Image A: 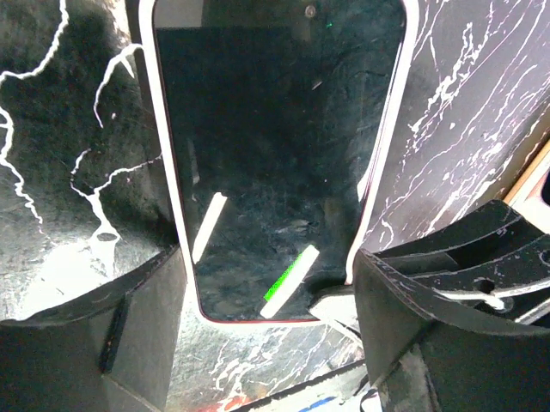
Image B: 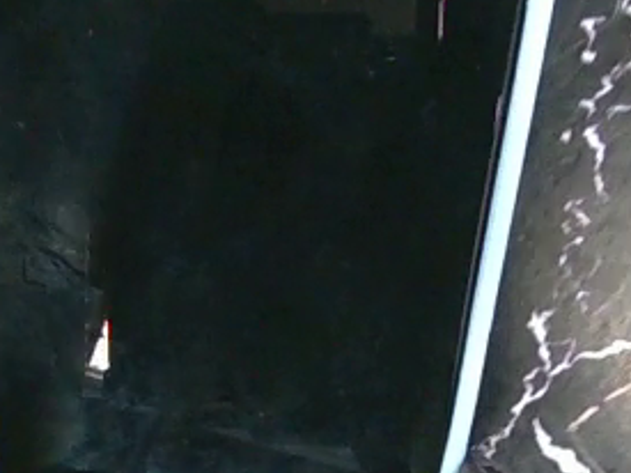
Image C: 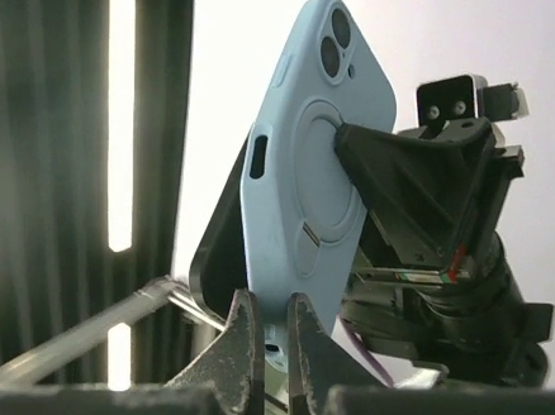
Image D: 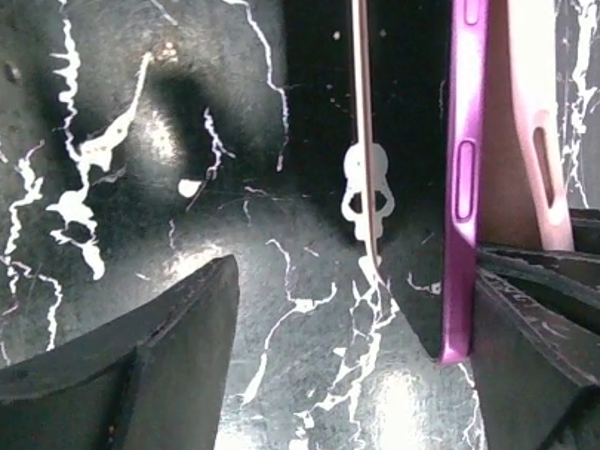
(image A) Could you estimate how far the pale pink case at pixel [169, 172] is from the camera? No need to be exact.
12 cm.
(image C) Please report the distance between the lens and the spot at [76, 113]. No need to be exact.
203 cm.
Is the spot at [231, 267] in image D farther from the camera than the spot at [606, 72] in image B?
Yes.
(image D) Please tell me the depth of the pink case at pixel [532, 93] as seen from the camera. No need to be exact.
12 cm.
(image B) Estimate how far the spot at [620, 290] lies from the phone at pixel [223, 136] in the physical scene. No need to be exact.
6 cm.
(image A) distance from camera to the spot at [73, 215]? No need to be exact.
12 cm.
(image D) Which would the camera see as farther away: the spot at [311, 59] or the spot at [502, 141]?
The spot at [311, 59].
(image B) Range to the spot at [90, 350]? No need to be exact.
13 cm.
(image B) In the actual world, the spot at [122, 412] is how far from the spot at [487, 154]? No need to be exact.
6 cm.
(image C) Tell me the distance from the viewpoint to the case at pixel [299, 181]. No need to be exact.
18 cm.
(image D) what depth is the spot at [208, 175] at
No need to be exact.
17 cm.
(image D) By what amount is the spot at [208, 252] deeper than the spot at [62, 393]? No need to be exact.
11 cm.
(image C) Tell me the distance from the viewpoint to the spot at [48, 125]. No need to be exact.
195 cm.
